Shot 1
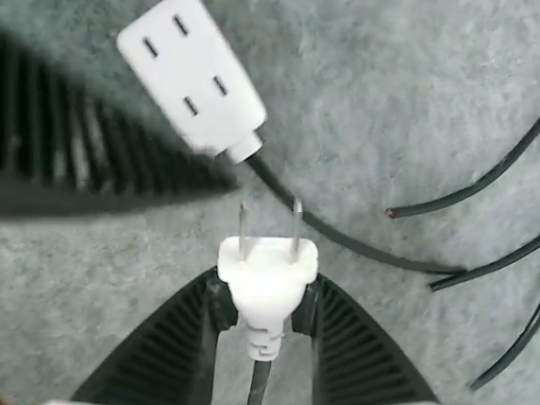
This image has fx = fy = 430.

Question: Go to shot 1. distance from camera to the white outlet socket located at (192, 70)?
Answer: Estimated at 152 mm.

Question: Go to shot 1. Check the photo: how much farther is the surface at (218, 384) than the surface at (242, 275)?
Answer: Around 76 mm deeper.

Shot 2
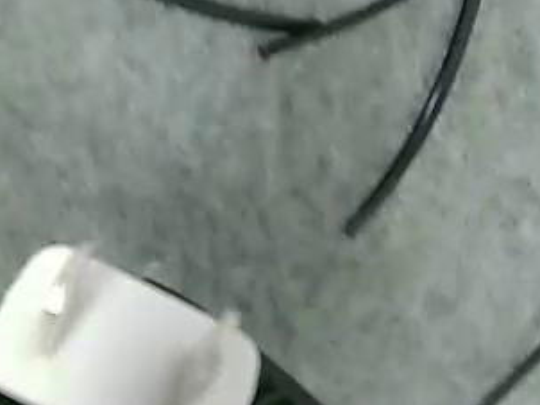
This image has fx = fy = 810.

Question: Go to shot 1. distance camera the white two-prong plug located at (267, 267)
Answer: 119 mm from the camera.

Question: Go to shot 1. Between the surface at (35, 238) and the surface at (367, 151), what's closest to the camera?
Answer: Closer: the surface at (35, 238)

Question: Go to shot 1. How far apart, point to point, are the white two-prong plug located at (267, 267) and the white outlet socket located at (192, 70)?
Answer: Just about 77 mm.

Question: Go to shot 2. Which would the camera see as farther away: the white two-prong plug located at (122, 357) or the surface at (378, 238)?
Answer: The surface at (378, 238) is deeper.

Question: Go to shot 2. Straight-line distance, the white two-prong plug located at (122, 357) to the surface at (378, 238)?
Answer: Straight line: 204 mm.

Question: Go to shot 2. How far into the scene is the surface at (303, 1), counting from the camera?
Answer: About 247 mm from the camera.

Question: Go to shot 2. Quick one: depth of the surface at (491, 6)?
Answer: I'd estimate 289 mm.

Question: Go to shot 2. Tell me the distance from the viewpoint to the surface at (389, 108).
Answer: Looks like 278 mm.

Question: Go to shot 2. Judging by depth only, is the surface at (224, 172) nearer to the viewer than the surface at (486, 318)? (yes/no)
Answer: yes

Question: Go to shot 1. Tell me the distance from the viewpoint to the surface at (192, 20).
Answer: Roughly 148 mm.

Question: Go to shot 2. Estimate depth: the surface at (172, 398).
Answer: It's about 96 mm away.

